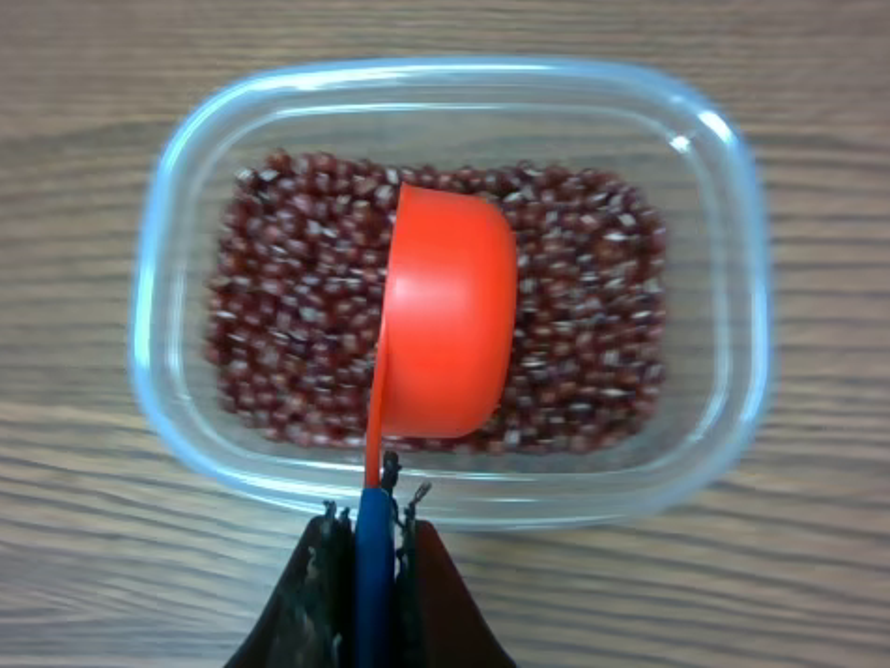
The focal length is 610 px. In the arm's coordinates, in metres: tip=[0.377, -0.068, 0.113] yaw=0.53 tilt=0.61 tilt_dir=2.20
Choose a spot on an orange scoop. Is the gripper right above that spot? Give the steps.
Orange scoop: pixel (444, 347)
Going straight down, the gripper lands at: (415, 489)
Gap right in the image ~ 0.008 m
Gap up in the image ~ 0.036 m
Image right, in the arm's axes = (cos(yaw), sin(yaw)) = (cos(0.53), sin(0.53)) = (0.863, 0.506)
Image up, in the arm's axes = (-sin(yaw), cos(yaw)) = (-0.506, 0.863)
Move = gap right * image right + gap up * image up = 0.008 * (0.863, 0.506) + 0.036 * (-0.506, 0.863) = (-0.011, 0.035) m
New position = tip + move = (0.377, -0.068) + (-0.011, 0.035) = (0.366, -0.033) m
Distance to move = sqrt((-0.011)**2 + 0.035**2) = 0.037 m
Lined up (within 0.02 m)? 0.037 >= 0.02, so no
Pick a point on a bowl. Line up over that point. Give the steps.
Bowl: pixel (481, 113)
Going straight down, the gripper lands at: (415, 489)
Gap right in the image ~ 0.020 m
Gap up in the image ~ 0.107 m
Image right, in the arm's axes = (cos(yaw), sin(yaw)) = (cos(0.53), sin(0.53)) = (0.863, 0.506)
Image up, in the arm's axes = (-sin(yaw), cos(yaw)) = (-0.506, 0.863)
Move = gap right * image right + gap up * image up = 0.020 * (0.863, 0.506) + 0.107 * (-0.506, 0.863) = (-0.037, 0.102) m
New position = tip + move = (0.377, -0.068) + (-0.037, 0.102) = (0.340, 0.034) m
Distance to move = sqrt((-0.037)**2 + 0.102**2) = 0.109 m
Already lined up (within 0.02 m)? 0.109 >= 0.02, so no
